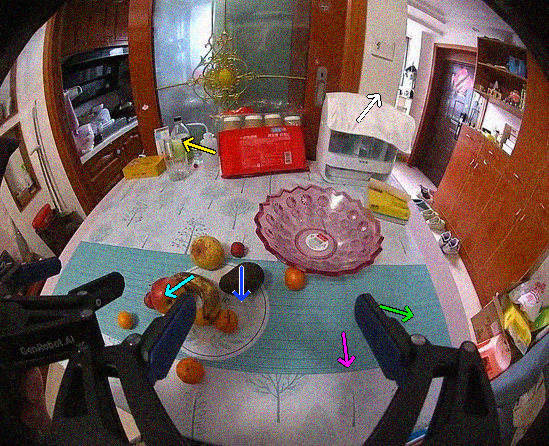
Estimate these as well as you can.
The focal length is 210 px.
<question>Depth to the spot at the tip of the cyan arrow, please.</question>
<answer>31.2 centimeters</answer>
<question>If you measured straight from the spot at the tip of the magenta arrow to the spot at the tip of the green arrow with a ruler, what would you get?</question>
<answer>17.7 centimeters</answer>
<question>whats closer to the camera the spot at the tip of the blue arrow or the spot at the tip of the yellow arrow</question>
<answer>The spot at the tip of the blue arrow</answer>
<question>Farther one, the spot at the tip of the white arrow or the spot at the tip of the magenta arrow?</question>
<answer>The spot at the tip of the white arrow</answer>
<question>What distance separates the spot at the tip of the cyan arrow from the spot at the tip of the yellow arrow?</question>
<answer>60.2 centimeters</answer>
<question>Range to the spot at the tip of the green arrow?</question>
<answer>34.5 centimeters</answer>
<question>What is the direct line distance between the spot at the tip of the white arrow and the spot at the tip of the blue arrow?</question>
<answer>80.0 centimeters</answer>
